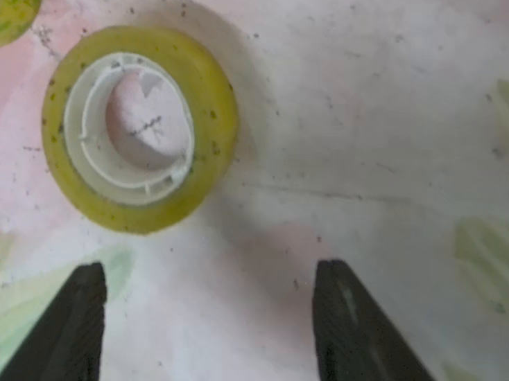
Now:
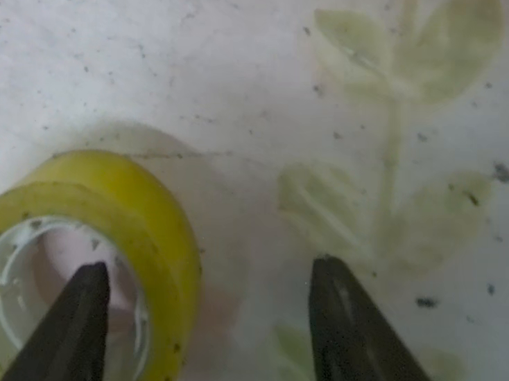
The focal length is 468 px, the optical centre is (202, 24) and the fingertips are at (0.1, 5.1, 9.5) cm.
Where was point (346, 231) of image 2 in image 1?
out of view
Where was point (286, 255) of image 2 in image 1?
[458, 299]
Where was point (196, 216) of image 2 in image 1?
[373, 253]
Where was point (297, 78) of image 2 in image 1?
[476, 139]
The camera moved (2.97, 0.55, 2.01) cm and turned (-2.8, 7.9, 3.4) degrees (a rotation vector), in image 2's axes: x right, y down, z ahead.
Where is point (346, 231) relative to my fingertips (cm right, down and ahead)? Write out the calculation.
In image 1: out of view, so can't triangulate
Depth: about 9.7 cm
Right of the camera: about 3.0 cm
Down from the camera: about 4.0 cm
Offset = (right, down, depth) - fingertips = (3.0, 4.0, 9.7) - (0.1, 5.1, 9.5) = (2.9, -1.1, 0.2) cm
Is that point where the fingertips would close? maybe
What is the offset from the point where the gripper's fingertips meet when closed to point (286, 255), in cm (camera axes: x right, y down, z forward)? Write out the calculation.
In image 1: (458, 299)
Lens distortion: small
Corrected for the turn = (458, 299) rotated by (2.8, -7.9, -3.4) degrees = (388, 241)
Parallax in x = 388 - 286 = 102 px
Pixels from centre = 388 - 202 = 186 px
Depth = (focal length * move right - pixels from centre * move ahead) / parallax = (468 * 2.97 - 186 * 2.01) / 102 = (1389.96 - 373.86) / 102 = 1016.1 / 102 = 10.0 cm
Right of the camera: about 1.8 cm
Down from the camera: about 4.6 cm
Offset = (right, down, depth) - fingertips = (1.8, 4.6, 10.0) - (0.1, 5.1, 9.5) = (1.7, -0.5, 0.5) cm
Is that point where the fingertips would close? maybe
